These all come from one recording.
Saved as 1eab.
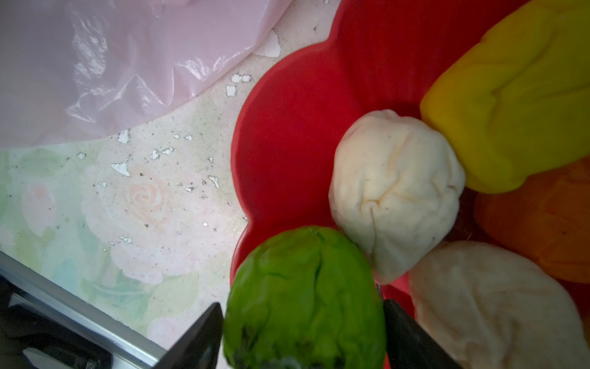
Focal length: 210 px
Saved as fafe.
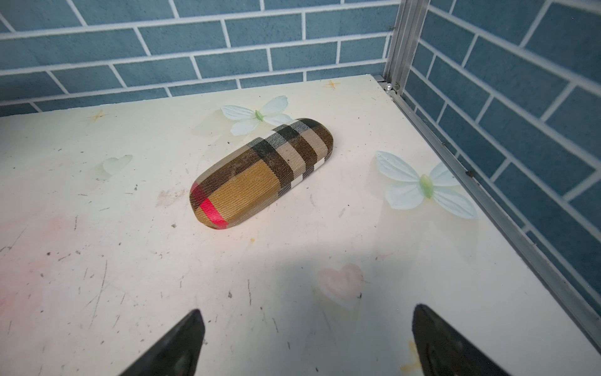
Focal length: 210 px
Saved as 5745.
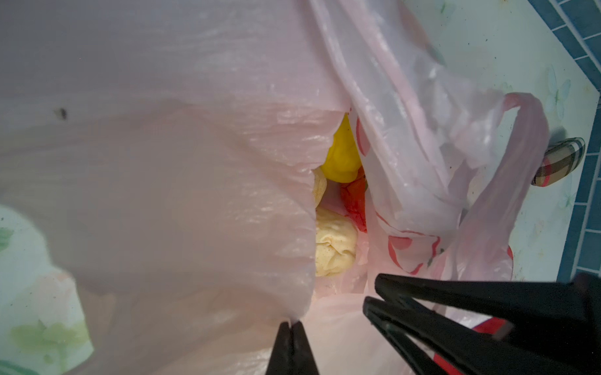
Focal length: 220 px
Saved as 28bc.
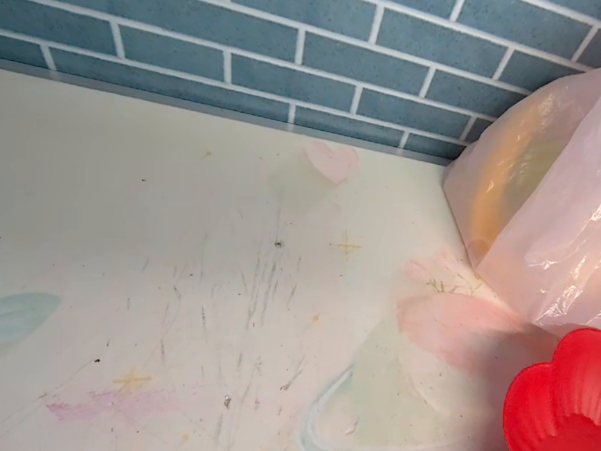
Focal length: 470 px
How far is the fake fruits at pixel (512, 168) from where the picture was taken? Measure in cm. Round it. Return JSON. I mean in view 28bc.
{"value_cm": 41}
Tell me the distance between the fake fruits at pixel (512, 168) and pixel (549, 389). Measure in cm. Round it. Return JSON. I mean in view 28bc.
{"value_cm": 19}
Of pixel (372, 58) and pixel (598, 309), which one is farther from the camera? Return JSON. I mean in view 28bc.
{"value": "pixel (372, 58)"}
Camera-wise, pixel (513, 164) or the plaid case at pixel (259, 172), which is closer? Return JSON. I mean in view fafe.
{"value": "plaid case at pixel (259, 172)"}
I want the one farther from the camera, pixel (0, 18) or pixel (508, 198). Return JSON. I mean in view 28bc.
{"value": "pixel (0, 18)"}
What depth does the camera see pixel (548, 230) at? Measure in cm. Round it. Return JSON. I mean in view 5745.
{"value_cm": 56}
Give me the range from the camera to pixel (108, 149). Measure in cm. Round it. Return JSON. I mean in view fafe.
{"value_cm": 28}
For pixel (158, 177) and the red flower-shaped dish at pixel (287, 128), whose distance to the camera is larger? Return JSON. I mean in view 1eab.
{"value": "pixel (158, 177)"}
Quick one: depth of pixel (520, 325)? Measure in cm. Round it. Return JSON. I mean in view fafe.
{"value_cm": 15}
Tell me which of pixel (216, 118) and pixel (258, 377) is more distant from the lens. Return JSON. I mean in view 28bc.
{"value": "pixel (216, 118)"}
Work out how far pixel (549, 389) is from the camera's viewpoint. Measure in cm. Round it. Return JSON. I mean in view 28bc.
{"value_cm": 34}
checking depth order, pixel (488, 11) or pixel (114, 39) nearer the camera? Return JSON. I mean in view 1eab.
{"value": "pixel (488, 11)"}
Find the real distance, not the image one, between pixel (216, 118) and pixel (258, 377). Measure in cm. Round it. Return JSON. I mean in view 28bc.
{"value_cm": 25}
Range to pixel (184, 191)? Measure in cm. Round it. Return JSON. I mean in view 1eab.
{"value_cm": 16}
